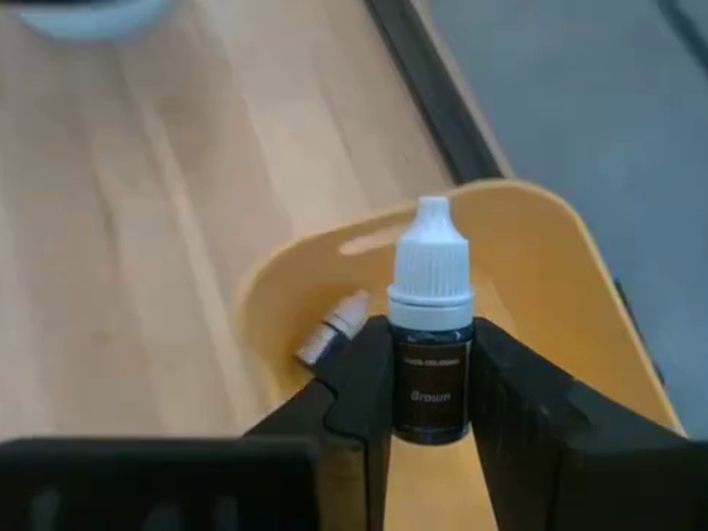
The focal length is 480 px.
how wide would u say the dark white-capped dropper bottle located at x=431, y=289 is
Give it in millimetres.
16 millimetres
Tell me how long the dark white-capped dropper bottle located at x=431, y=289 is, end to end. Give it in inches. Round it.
2 inches
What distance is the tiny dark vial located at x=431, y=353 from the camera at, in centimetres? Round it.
9 centimetres
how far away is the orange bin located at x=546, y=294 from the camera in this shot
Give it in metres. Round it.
0.22 metres
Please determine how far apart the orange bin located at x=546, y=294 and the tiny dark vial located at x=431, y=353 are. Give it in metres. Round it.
0.15 metres
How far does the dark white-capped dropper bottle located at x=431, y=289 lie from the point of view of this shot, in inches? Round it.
4 inches
